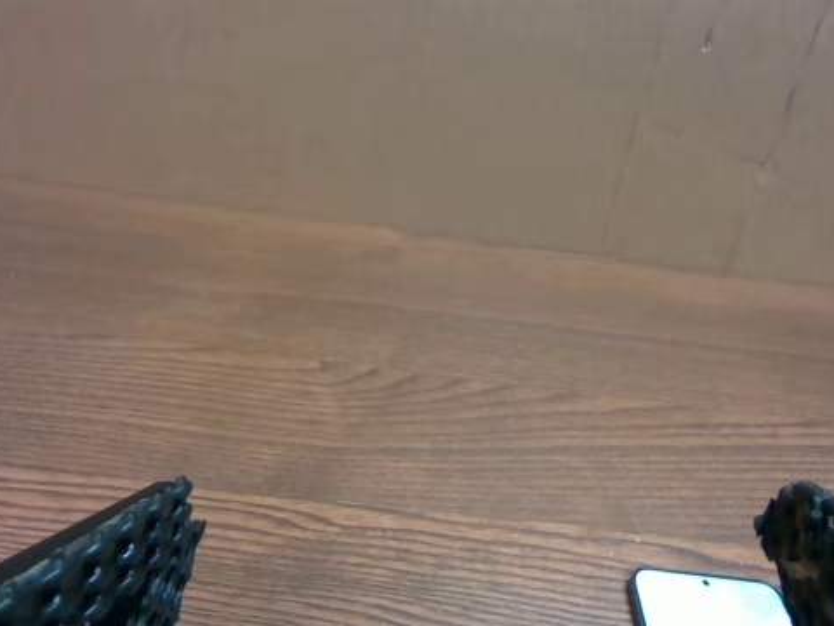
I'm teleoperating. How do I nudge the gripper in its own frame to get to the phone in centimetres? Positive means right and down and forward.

10.6, 17.2, 11.3

